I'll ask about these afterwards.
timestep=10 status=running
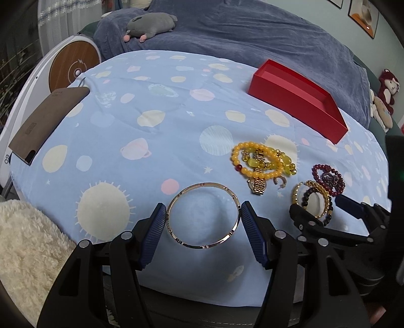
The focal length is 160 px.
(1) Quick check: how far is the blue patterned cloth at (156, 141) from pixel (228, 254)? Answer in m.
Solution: The distance from the blue patterned cloth at (156, 141) to pixel (228, 254) is 0.155 metres.
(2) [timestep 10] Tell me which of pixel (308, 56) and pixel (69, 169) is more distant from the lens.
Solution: Comparing pixel (308, 56) with pixel (69, 169), the object at greater depth is pixel (308, 56).
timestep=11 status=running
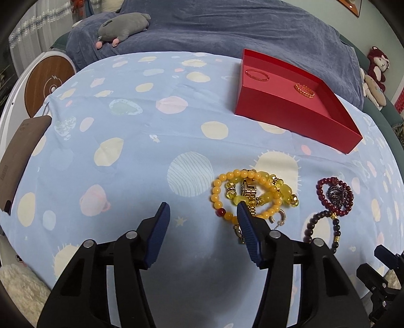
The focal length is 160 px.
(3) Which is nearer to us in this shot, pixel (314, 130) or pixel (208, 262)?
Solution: Of the two, pixel (314, 130) and pixel (208, 262), the one nearest the camera is pixel (208, 262).
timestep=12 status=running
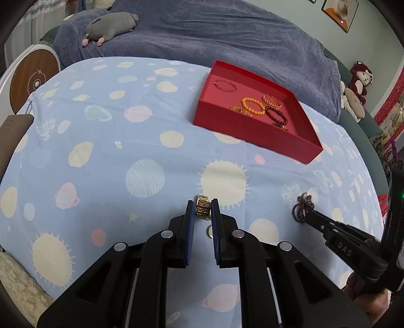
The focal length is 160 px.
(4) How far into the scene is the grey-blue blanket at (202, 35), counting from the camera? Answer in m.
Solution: From the look of it, the grey-blue blanket at (202, 35) is 0.855 metres from the camera.
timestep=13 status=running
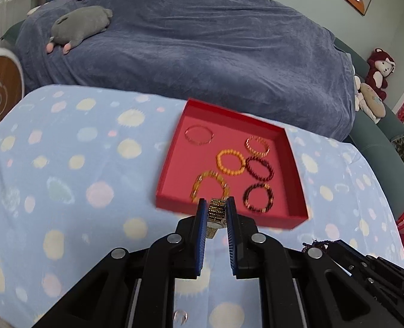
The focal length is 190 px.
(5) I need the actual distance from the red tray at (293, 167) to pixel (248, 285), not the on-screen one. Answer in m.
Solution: The real-world distance between the red tray at (293, 167) and pixel (248, 285) is approximately 0.238 metres.
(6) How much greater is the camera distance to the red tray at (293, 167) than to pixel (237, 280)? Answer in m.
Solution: The distance from the camera to the red tray at (293, 167) exceeds that to pixel (237, 280) by 0.113 metres.
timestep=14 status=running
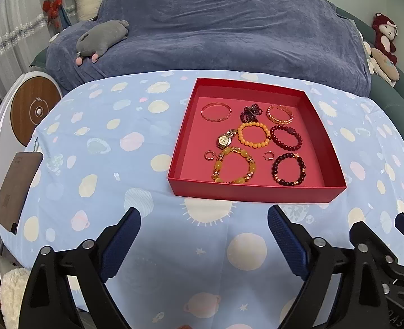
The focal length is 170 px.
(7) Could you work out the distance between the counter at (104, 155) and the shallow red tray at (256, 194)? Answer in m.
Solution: Straight-line distance, the counter at (104, 155) to the shallow red tray at (256, 194): 0.262 metres.
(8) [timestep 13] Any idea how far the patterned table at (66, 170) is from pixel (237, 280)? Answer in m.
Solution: The segment joining the patterned table at (66, 170) and pixel (237, 280) has a length of 0.328 metres.
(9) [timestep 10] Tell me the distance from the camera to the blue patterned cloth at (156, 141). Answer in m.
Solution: The depth of the blue patterned cloth at (156, 141) is 0.192 metres.
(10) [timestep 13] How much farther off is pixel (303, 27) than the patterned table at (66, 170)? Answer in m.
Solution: Behind the patterned table at (66, 170), at a greater camera distance, sits pixel (303, 27), by 0.749 metres.
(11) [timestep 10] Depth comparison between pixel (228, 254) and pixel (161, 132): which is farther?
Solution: Of the two, pixel (228, 254) and pixel (161, 132), the farther is pixel (161, 132).
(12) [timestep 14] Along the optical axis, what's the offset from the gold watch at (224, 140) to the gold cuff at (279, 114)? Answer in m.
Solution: How much farther the gold cuff at (279, 114) is than the gold watch at (224, 140) from the camera: 0.053 metres.
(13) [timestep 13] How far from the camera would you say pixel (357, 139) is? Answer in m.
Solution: The camera sees pixel (357, 139) at a depth of 0.936 metres.
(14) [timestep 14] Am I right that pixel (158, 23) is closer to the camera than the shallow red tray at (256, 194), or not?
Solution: no
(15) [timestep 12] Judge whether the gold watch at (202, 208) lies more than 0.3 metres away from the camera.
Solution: no
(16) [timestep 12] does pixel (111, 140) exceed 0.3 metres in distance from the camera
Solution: no
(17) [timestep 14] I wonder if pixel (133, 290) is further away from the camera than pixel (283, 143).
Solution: no
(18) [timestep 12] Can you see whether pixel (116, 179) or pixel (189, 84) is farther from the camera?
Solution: Of pixel (116, 179) and pixel (189, 84), the more remote from the camera is pixel (189, 84).
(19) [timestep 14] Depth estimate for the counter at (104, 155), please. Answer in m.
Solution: The estimated depth of the counter at (104, 155) from the camera is 0.281 metres.
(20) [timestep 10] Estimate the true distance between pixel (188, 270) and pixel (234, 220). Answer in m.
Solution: Taking depth into account, pixel (188, 270) and pixel (234, 220) are 0.067 metres apart.
